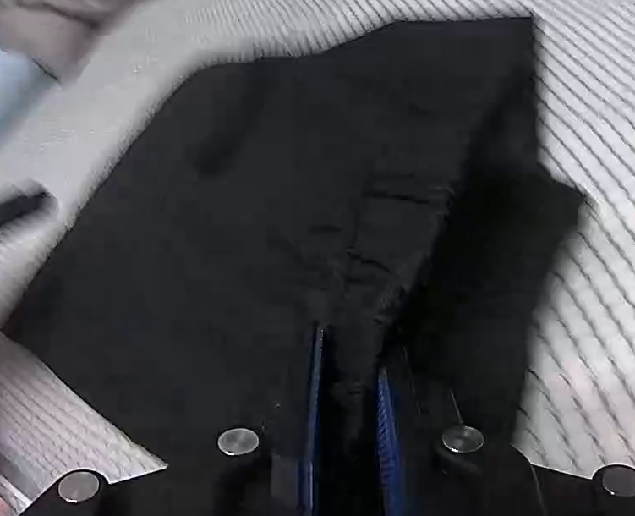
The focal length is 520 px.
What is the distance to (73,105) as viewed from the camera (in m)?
0.612

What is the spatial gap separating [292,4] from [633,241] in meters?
0.423

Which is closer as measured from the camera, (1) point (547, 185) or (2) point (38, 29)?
(1) point (547, 185)

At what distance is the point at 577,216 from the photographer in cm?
20.4

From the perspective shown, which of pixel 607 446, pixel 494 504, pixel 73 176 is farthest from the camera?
pixel 73 176

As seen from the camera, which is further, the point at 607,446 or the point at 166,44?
the point at 166,44

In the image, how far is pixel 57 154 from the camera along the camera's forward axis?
0.530 m

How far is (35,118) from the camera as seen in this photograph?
66.2cm

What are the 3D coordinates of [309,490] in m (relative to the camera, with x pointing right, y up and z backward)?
(-0.001, -0.036, -0.074)

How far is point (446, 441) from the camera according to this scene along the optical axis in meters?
0.080

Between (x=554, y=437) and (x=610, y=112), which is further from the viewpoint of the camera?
(x=610, y=112)

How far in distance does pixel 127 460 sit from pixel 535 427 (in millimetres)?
193

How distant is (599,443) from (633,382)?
0.025 metres

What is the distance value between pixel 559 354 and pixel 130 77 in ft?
1.840

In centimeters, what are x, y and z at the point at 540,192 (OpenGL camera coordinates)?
(9.9, 2.8, -21.4)

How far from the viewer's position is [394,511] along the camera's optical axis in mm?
73

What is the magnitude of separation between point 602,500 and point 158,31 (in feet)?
2.320

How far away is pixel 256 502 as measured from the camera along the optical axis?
7.4 centimetres

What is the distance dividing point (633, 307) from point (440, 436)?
133mm

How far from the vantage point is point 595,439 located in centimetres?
15.2

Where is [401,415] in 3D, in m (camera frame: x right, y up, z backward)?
(0.015, -0.030, -0.094)

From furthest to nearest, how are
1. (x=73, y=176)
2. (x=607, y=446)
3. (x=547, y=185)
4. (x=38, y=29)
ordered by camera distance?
1. (x=38, y=29)
2. (x=73, y=176)
3. (x=547, y=185)
4. (x=607, y=446)

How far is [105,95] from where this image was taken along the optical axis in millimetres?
574
